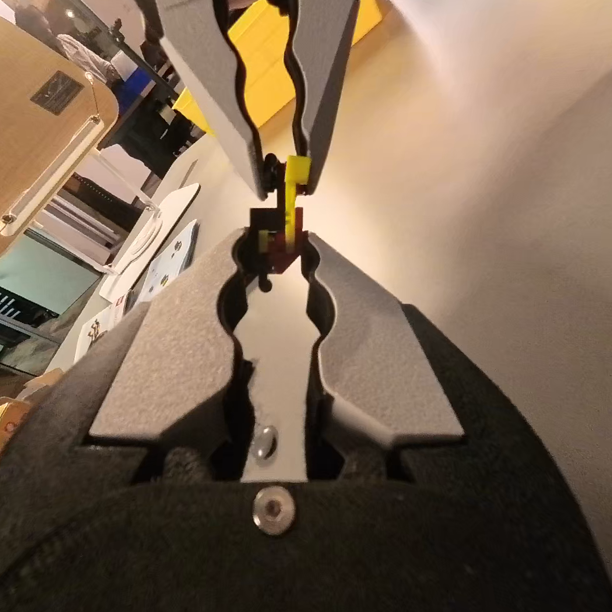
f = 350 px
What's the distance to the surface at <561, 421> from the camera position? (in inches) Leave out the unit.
4.8
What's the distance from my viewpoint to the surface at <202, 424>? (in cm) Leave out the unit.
6.8
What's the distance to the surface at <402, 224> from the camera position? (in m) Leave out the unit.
0.209
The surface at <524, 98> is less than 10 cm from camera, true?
no
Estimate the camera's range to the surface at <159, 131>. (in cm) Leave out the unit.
253.8
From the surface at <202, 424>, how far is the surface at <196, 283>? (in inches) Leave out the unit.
1.8
